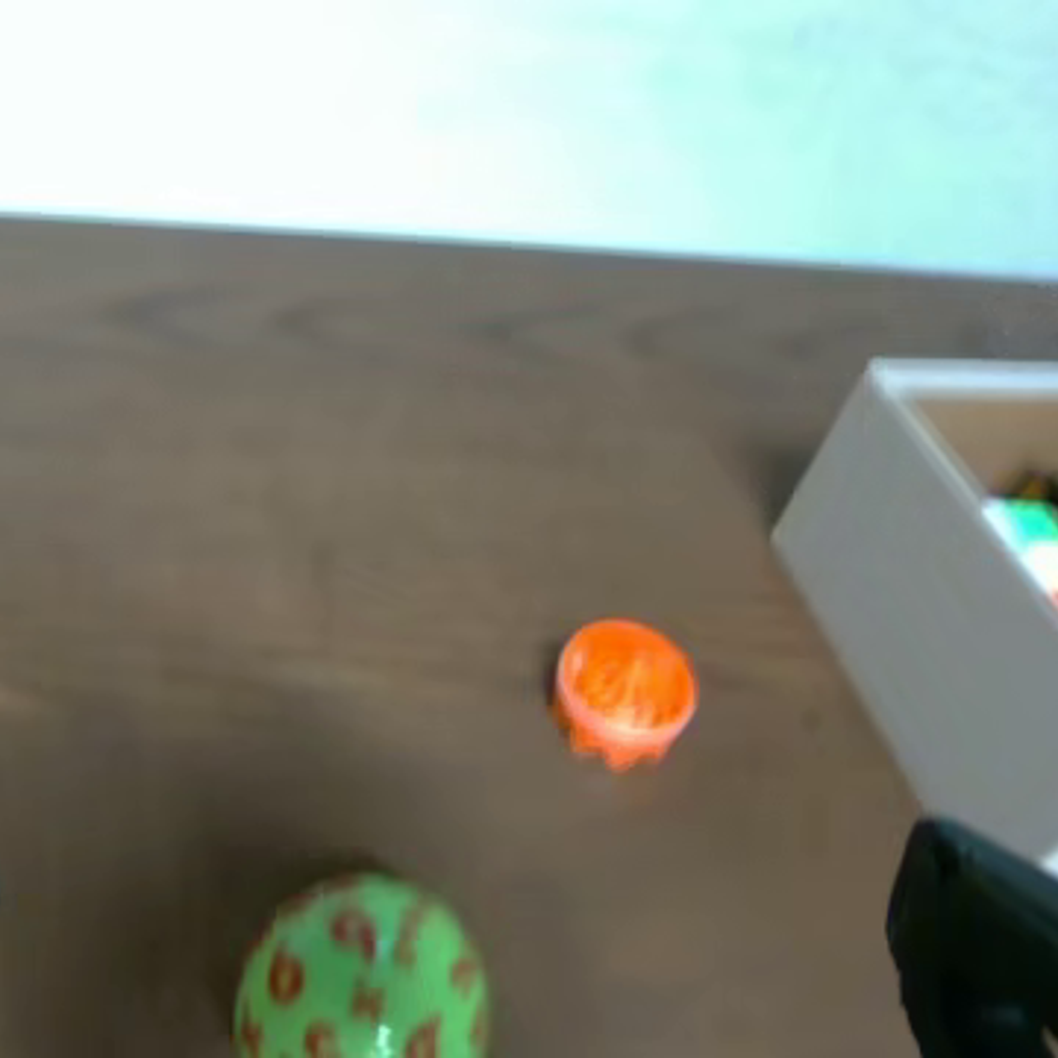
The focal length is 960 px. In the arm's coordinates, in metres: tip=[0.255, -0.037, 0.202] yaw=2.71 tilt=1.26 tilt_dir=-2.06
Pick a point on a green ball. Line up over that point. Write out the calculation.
Green ball: pixel (362, 980)
Going straight down, the gripper lands: below the picture
Error right in the picture ≈ 0.009 m
Error up in the picture ≈ 0.042 m
Picture right, in the arm's axes = (cos(yaw), sin(yaw)) = (cos(2.71), sin(2.71)) = (-0.908, 0.418)
Picture up, in the arm's axes = (-sin(yaw), cos(yaw)) = (-0.418, -0.908)
Move = error right × picture right + error up × picture up = 0.009 × (-0.908, 0.418) + 0.042 × (-0.418, -0.908) = (-0.026, -0.034) m
Target = tip + move = (0.255, -0.037) + (-0.026, -0.034) = (0.229, -0.071) m
Distance to move = √((-0.026)² + (-0.034)²) = 0.043 m
Lined up before the move (within 0.02 m)? 0.043 ≥ 0.02, so no
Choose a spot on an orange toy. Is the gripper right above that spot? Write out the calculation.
Orange toy: pixel (624, 671)
Going straight down, the gripper lands: below the picture
Error right in the picture ≈ 0.105 m
Error up in the picture ≈ 0.175 m
Picture right, in the arm's axes = (cos(yaw), sin(yaw)) = (cos(2.71), sin(2.71)) = (-0.908, 0.418)
Picture up, in the arm's axes = (-sin(yaw), cos(yaw)) = (-0.418, -0.908)
Move = error right × picture right + error up × picture up = 0.105 × (-0.908, 0.418) + 0.175 × (-0.418, -0.908) = (-0.168, -0.115) m
Target = tip + move = (0.255, -0.037) + (-0.168, -0.115) = (0.087, -0.152) m
Distance to move = √((-0.168)² + (-0.115)²) = 0.204 m
Lined up (within 0.02 m)? 0.204 ≥ 0.02, so no
